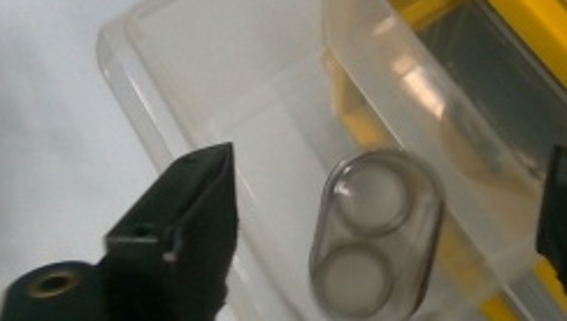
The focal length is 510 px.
Does the camera see point (166,131) from a shorter distance than the pulled-out drawer near (231,108)?
[A] No
[B] Yes

[B] Yes

How far away from the viewer does point (103,70) sit?
[A] 15.1 cm
[B] 10.1 cm
[C] 6.8 cm
[D] 4.6 cm

[A] 15.1 cm

For this image, determine the depth of point (247,284).
[A] 6.5 cm
[B] 21.0 cm
[C] 11.7 cm
[D] 3.6 cm

[C] 11.7 cm

Camera-to-point (149,52) range?
[A] 15.2 cm
[B] 10.1 cm

[A] 15.2 cm

In this picture, how far from the camera is point (173,264)?
[A] 7.1 cm
[B] 4.9 cm

[A] 7.1 cm

Tell me the distance between the camera and point (87,194).
[A] 20.6 cm
[B] 34.4 cm

[B] 34.4 cm

Tell me the distance from the viewpoint to point (149,287).
[A] 12.4 cm
[B] 7.2 cm

[B] 7.2 cm

Can you measure point (247,284) to the pulled-out drawer near (231,108)?
[A] 5.6 cm
[B] 2.6 cm
[C] 11.9 cm
[D] 25.5 cm

[C] 11.9 cm

